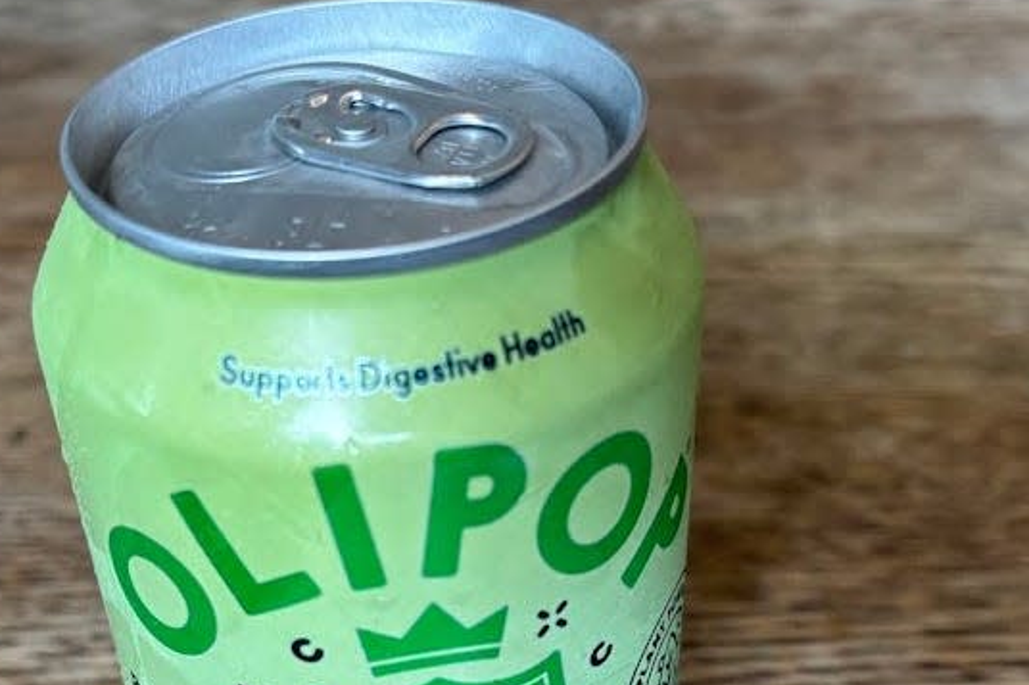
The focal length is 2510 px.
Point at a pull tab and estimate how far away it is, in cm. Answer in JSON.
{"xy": [404, 135], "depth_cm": 24.0}
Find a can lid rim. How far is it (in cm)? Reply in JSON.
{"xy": [336, 35], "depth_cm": 25.7}
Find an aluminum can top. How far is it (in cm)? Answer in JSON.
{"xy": [354, 135], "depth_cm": 23.9}
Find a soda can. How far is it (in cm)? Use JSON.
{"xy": [386, 513], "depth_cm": 22.7}
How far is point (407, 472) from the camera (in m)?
0.23
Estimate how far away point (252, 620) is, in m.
0.24
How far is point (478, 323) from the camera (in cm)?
22.3
